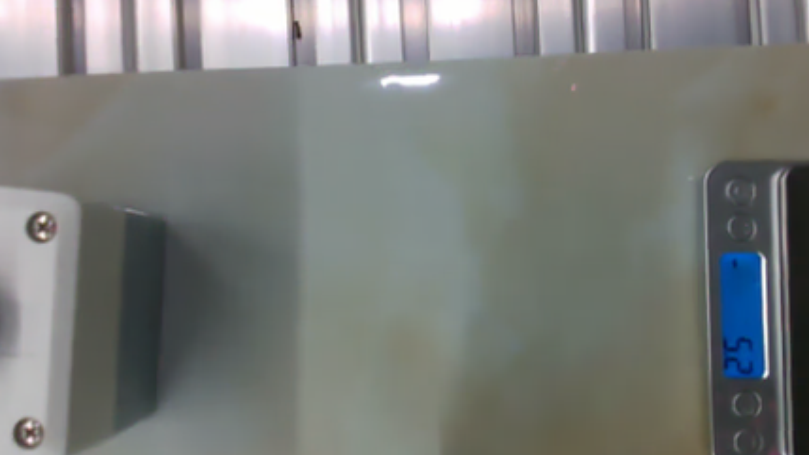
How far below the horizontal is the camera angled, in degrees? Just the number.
85
